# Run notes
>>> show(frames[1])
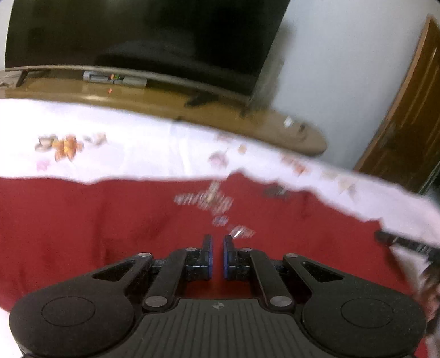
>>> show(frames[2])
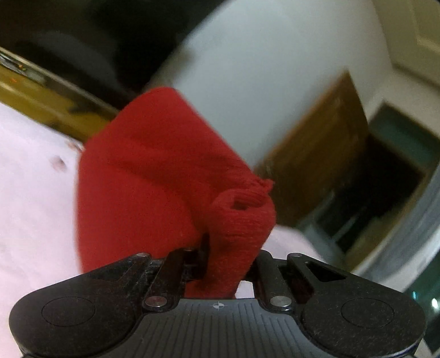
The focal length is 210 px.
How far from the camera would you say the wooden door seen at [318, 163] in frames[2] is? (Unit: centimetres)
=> approximately 166.7 centimetres
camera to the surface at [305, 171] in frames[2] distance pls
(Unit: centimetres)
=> approximately 165.5 centimetres
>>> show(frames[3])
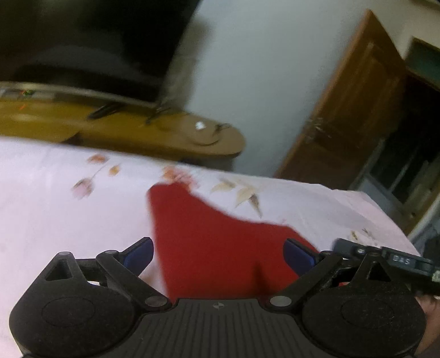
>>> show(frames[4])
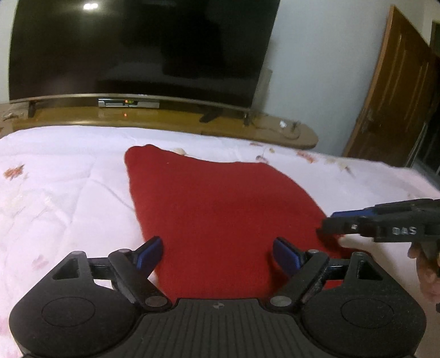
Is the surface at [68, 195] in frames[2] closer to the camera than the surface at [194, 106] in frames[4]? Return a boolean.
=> true
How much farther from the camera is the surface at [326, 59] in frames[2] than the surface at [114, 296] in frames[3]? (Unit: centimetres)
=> 121.4 centimetres
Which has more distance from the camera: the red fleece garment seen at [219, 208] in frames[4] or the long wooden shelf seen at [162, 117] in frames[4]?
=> the long wooden shelf
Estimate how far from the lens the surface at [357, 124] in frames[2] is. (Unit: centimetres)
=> approximately 159.6 centimetres
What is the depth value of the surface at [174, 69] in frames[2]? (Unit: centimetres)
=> approximately 97.7 centimetres
